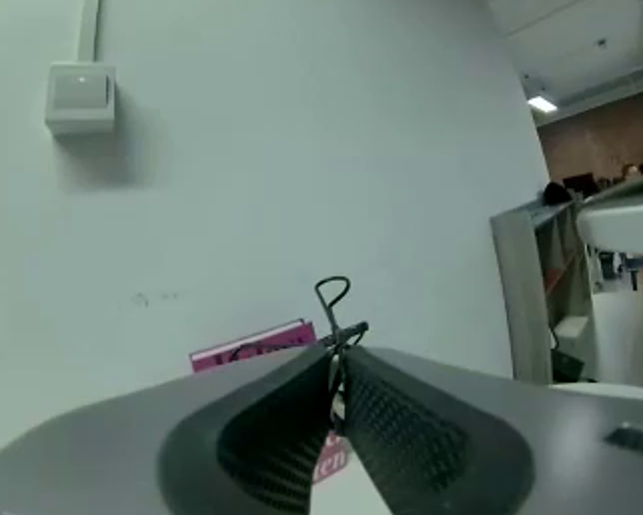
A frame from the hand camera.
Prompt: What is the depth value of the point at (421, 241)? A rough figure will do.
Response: I'd estimate 0.66 m.

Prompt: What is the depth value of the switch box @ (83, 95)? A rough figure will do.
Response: I'd estimate 0.27 m.

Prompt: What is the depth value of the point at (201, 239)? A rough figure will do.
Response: I'd estimate 0.40 m.

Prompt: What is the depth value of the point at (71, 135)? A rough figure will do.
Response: I'd estimate 0.30 m.

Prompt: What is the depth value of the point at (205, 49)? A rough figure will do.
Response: I'd estimate 0.40 m.

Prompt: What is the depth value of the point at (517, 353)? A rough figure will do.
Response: I'd estimate 0.88 m.

